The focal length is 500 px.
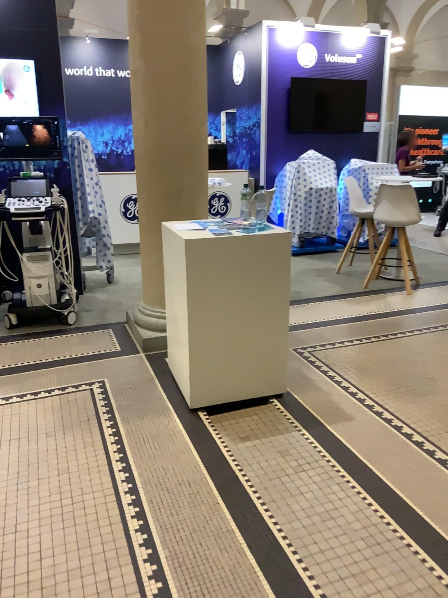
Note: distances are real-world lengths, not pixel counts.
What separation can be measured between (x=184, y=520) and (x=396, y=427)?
1256 millimetres

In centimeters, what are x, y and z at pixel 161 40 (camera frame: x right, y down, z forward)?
(-40, -162, 319)

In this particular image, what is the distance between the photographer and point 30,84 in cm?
430

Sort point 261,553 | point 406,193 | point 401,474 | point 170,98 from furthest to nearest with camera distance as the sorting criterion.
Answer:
point 406,193, point 170,98, point 401,474, point 261,553

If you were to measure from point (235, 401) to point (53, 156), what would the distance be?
8.61 feet

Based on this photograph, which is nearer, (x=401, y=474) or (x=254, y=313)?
(x=401, y=474)

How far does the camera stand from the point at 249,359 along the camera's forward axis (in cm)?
282

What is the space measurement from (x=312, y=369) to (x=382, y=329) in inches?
38.4

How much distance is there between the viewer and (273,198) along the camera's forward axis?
3107mm

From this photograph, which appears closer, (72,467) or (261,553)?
(261,553)

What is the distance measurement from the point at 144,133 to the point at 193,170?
0.43 metres

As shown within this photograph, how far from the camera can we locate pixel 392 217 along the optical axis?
4836 mm

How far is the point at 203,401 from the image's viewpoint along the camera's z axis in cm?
279

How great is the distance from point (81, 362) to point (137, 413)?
2.82 ft

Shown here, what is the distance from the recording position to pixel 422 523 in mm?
1949

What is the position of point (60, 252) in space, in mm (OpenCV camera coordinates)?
(-1350, -333, 4129)

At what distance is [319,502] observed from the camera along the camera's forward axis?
6.82ft

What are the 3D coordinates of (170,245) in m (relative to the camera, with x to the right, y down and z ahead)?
(-0.30, -0.27, 2.87)

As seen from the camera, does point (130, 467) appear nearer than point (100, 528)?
No

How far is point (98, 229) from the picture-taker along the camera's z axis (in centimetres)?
498

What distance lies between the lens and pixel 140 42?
3150mm

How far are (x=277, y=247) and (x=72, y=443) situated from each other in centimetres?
146

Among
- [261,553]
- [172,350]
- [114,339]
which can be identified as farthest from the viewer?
[114,339]
